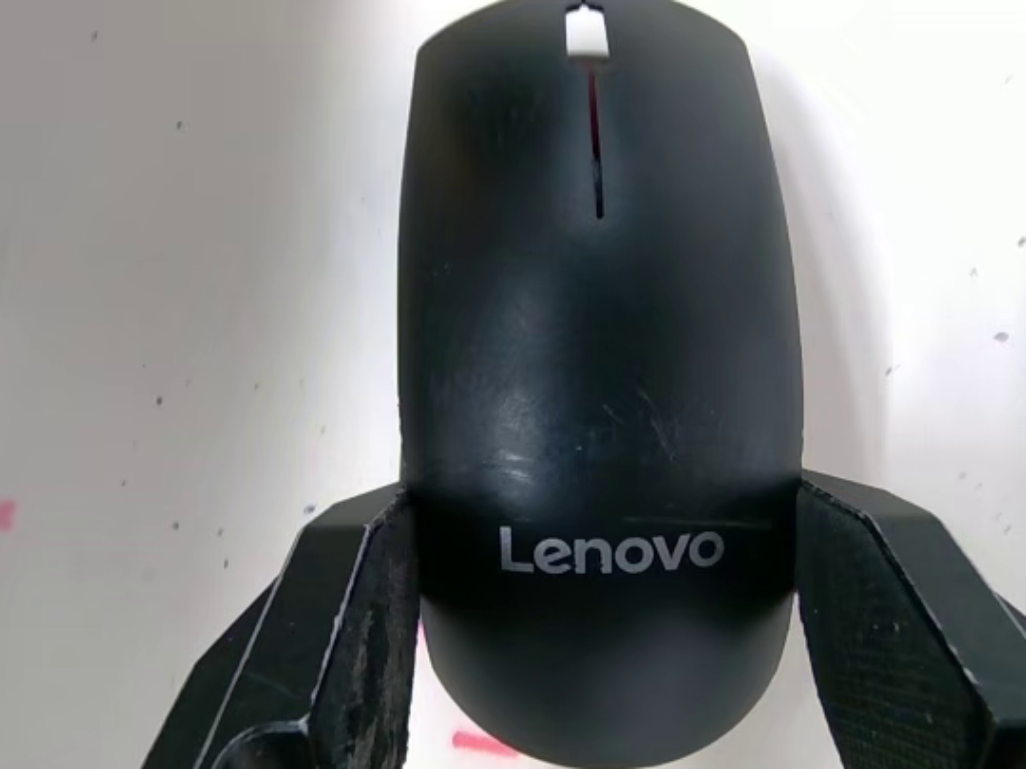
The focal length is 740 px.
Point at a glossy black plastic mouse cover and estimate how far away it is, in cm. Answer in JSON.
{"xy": [601, 378], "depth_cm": 8.7}
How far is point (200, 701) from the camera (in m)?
0.058
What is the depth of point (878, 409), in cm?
12.7
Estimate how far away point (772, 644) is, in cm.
9.5
